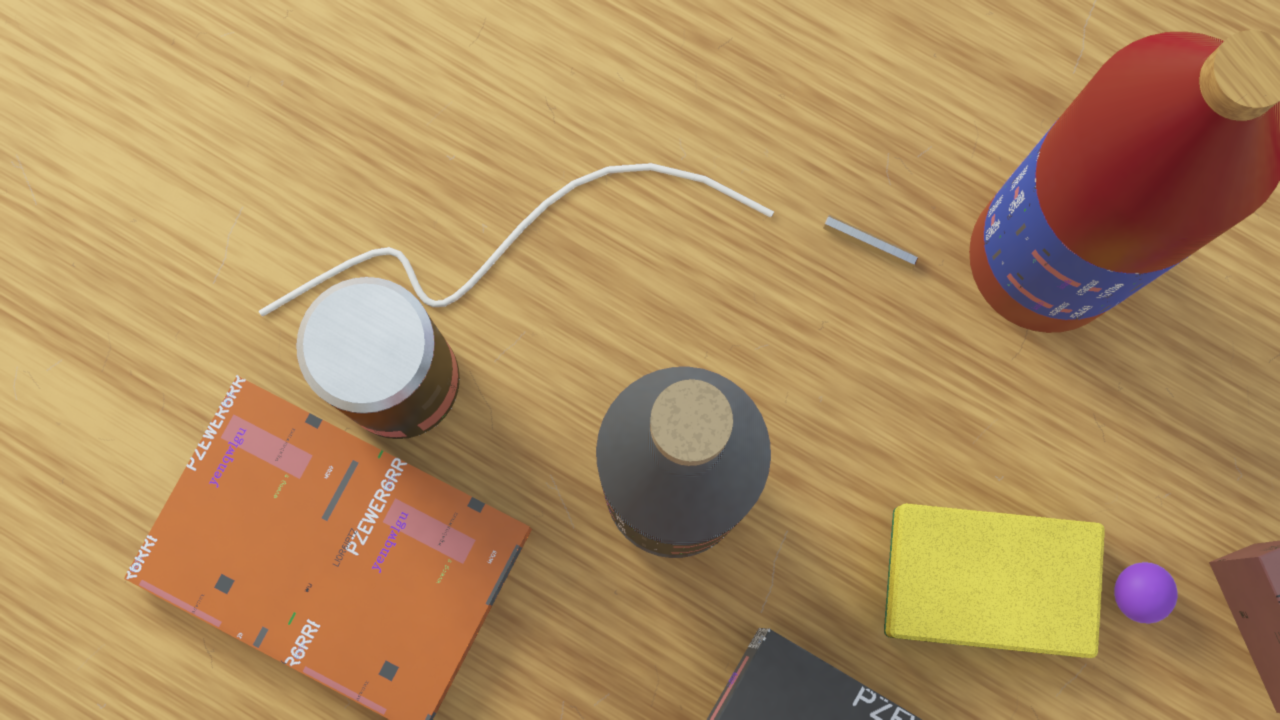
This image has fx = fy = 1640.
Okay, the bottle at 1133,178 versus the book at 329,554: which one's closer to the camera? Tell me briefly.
The bottle is the nearer one.
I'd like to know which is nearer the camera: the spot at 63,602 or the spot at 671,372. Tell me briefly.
It's the spot at 671,372.
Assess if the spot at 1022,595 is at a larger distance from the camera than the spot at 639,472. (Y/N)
Y
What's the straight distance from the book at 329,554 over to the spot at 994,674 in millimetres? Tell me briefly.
My estimate is 360 mm.
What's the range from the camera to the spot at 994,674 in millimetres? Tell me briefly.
It's 877 mm away.
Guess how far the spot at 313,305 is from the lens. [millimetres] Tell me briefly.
Roughly 787 mm from the viewpoint.
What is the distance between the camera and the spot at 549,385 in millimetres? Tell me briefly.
902 mm, roughly.
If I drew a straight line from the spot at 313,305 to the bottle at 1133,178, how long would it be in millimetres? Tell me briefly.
Approximately 381 mm.
